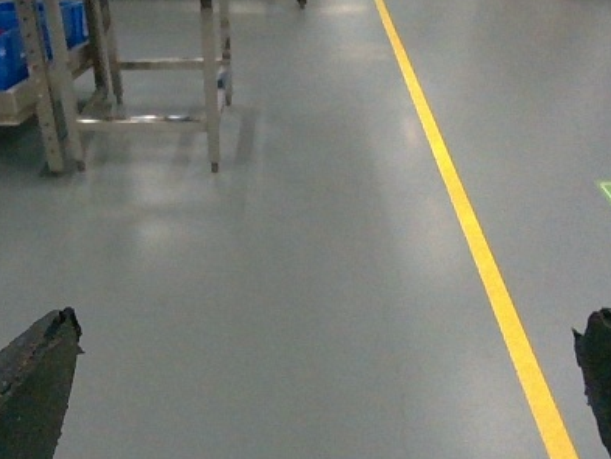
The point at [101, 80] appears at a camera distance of 2.50 metres.
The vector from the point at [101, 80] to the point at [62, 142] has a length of 0.49 metres.
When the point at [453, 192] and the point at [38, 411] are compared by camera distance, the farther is the point at [453, 192].
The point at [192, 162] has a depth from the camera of 2.17 metres.
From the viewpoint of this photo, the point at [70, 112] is 1.96 metres away.
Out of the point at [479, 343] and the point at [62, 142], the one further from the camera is the point at [62, 142].
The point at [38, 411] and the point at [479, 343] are 1.50 metres apart.
